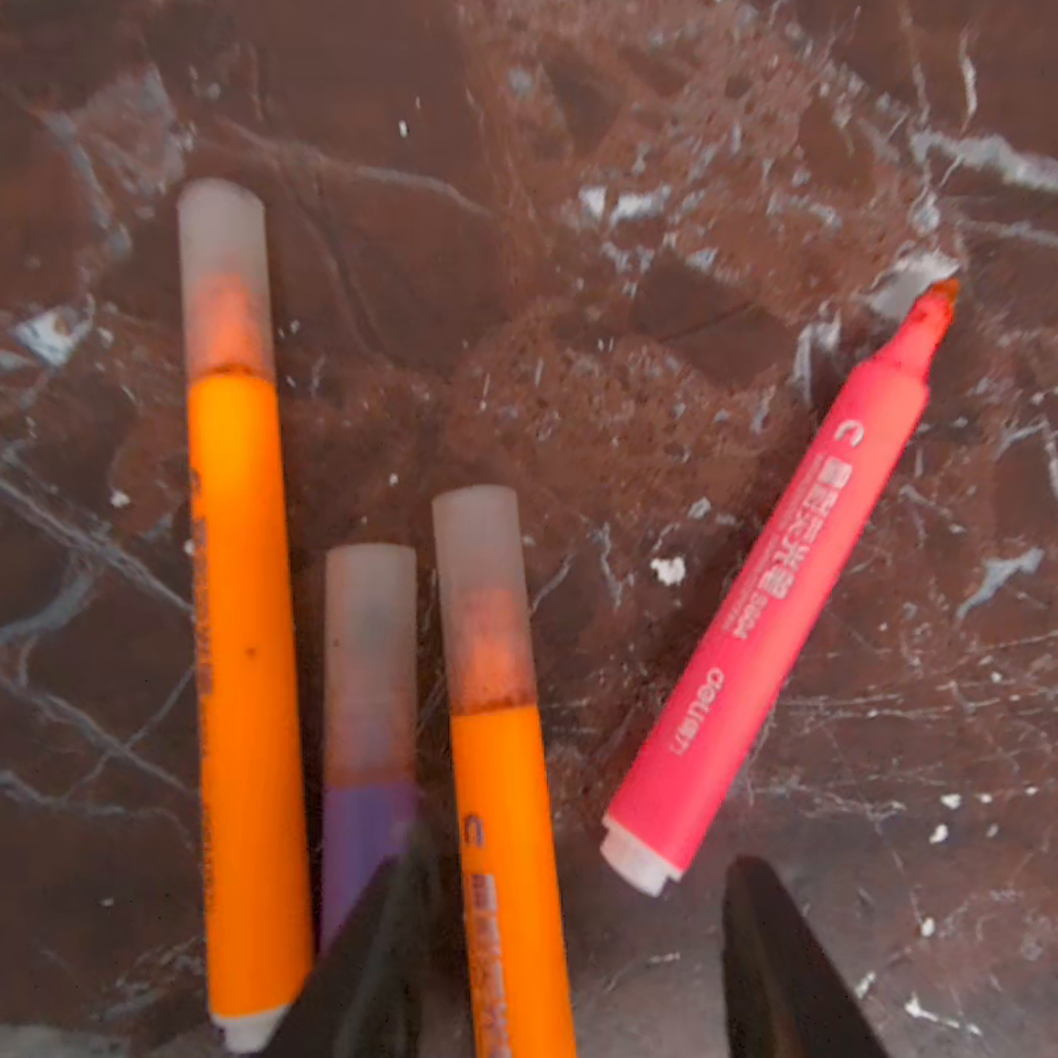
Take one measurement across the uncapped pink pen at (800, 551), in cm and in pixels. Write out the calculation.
Physical size ≈ 12.8 cm
Opposite edges: (625, 883), (946, 276)
Apparent size = √((946 - 625)² + (883 - 276)²) = 687 px
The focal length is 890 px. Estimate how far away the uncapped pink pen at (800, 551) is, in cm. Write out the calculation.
Distance = focal length × physical size / apparent size = 890 × 12.8 / 687 = 16.6 cm
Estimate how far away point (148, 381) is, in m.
0.167
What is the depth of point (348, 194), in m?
0.182
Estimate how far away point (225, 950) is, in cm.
13.5
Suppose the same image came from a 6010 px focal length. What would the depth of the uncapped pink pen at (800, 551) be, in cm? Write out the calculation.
Distance = focal length × physical size / apparent size = 6010 × 12.8 / 687 = 112.0 cm
